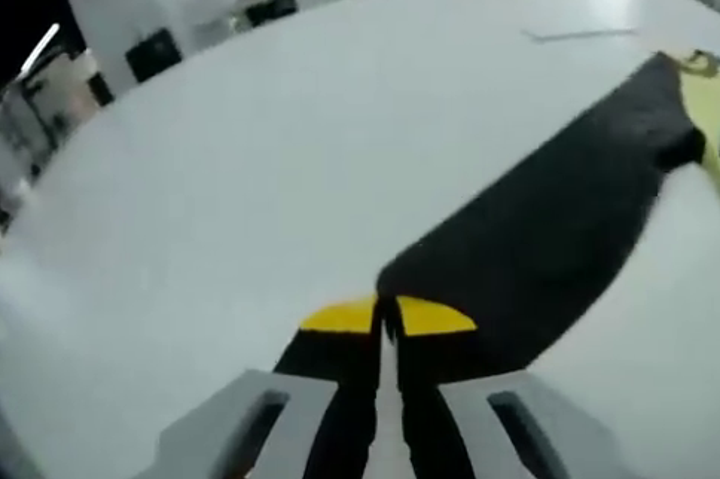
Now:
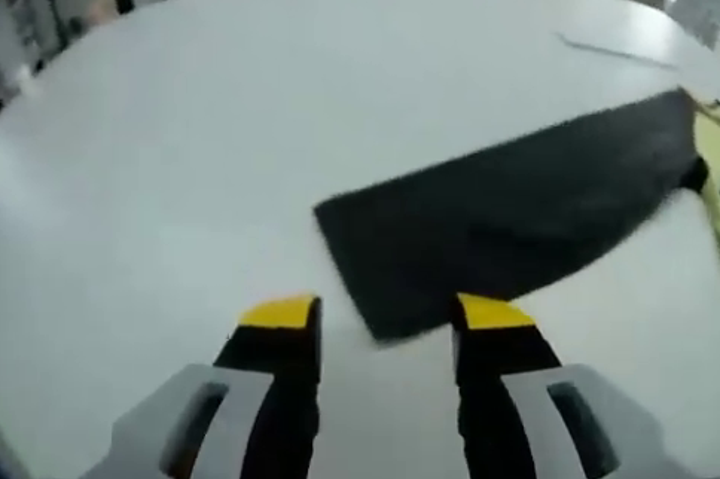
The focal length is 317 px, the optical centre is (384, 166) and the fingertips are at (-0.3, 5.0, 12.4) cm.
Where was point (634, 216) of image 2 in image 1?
[644, 210]
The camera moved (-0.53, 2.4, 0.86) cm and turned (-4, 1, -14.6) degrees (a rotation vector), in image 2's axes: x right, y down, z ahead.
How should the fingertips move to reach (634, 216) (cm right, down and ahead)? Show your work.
In image 1: (644, 210)
Lens distortion: too large to triangulate
Depth ≈ 15.9 cm
Right of the camera ≈ 16.5 cm
Down from the camera ≈ 3.3 cm
Offset = (right, down, depth) - fingertips = (16.5, 3.3, 15.9) - (-0.3, 5.0, 12.4) = (16.8, -1.7, 3.5) cm
Between the fingers? no
